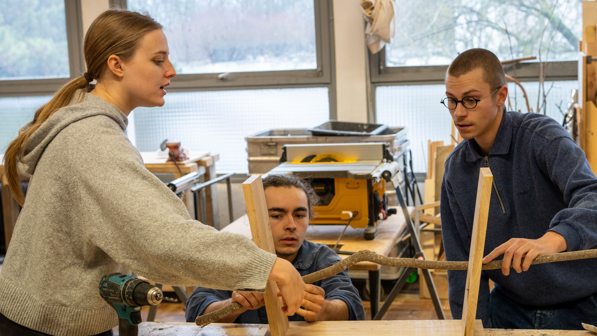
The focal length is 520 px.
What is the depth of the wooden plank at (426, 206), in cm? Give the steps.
Endpoints: (416, 208), (440, 203)
Real size ≈ 13.6 cm
Size in pixels = √((440 − 416)² + (208 − 203)²) = 25 px
Depth = focal length × real size / size in pixels = 520 × 13.6 / 25 = 282.9 cm
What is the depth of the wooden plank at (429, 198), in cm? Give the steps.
Endpoints: (429, 178), (429, 214)
Real size ≈ 22.7 cm
Size in pixels = 214 − 178 = 36 px
Depth = focal length × real size / size in pixels = 520 × 22.7 / 36 = 327.9 cm
